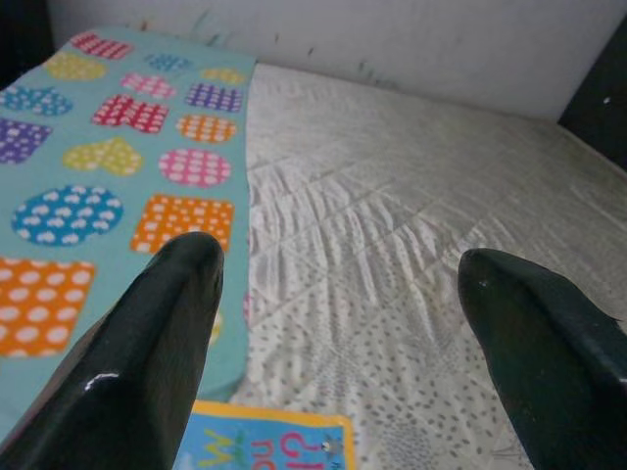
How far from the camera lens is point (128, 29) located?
3.760 feet

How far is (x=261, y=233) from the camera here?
61.5 centimetres

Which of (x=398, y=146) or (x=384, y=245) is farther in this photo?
(x=398, y=146)

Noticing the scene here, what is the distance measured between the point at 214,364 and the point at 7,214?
14.03 inches

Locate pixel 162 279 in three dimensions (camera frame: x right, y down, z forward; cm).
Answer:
(-2.9, 0.8, 7.5)

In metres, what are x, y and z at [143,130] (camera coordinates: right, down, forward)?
(-0.335, -0.206, 0.762)

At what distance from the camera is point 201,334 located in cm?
8.6

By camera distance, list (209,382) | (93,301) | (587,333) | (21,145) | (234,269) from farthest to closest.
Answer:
(21,145) > (234,269) > (93,301) > (209,382) > (587,333)

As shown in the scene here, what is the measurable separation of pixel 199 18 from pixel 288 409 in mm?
1201

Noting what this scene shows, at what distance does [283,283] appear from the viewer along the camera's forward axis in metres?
0.544

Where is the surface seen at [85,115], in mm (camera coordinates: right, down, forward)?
(-441, -234, 751)

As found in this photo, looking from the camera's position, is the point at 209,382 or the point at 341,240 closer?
the point at 209,382

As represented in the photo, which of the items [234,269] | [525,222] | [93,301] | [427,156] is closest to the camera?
[93,301]

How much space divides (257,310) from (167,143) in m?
0.424

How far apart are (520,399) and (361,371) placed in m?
0.407

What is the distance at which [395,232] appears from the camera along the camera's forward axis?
2.300ft

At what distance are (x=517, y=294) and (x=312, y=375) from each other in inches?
15.56

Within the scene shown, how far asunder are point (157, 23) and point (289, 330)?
1.129 meters

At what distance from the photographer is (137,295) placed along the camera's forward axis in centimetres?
7.0

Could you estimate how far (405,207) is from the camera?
77.6cm

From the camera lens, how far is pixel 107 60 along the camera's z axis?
0.944 meters

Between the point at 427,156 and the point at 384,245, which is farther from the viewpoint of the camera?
the point at 427,156

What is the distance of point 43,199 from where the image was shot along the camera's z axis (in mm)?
559
